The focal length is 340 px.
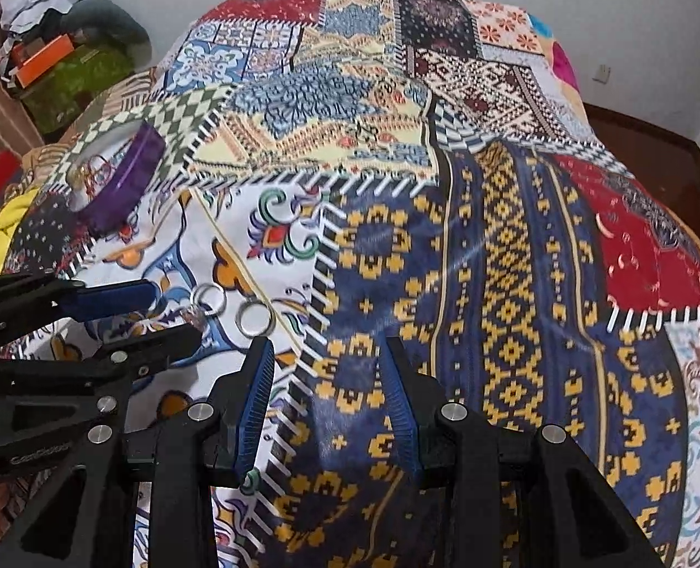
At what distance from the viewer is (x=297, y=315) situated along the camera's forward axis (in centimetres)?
17.9

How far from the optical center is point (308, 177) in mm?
191

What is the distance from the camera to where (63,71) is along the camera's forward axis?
801mm

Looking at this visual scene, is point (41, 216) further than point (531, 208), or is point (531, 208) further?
point (41, 216)

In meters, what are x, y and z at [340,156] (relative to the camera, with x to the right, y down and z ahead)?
(-0.005, -0.080, 0.205)

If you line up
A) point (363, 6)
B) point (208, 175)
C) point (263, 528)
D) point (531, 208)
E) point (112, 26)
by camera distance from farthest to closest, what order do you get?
point (112, 26)
point (363, 6)
point (208, 175)
point (531, 208)
point (263, 528)

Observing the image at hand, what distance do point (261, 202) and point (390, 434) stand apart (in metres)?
0.14

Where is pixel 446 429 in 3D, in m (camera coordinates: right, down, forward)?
(0.024, 0.035, 0.075)

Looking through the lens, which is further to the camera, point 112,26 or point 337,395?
point 112,26

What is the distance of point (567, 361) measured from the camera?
10.8 cm

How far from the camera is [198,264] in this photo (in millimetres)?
191

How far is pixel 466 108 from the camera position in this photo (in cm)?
38.4

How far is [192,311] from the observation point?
0.603 feet

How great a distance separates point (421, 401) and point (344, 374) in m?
0.08

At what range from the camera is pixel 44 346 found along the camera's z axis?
0.523 feet

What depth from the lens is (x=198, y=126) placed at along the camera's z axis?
226 mm

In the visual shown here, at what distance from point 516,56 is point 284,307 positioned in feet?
1.90

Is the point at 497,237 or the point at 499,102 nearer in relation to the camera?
the point at 497,237

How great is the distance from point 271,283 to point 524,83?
0.50 metres

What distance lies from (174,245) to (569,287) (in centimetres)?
22.1

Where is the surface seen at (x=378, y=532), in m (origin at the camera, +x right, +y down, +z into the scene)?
(0.011, 0.081, 0.089)

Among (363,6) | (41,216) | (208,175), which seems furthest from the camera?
(363,6)

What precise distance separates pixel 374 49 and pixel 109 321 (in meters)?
0.50
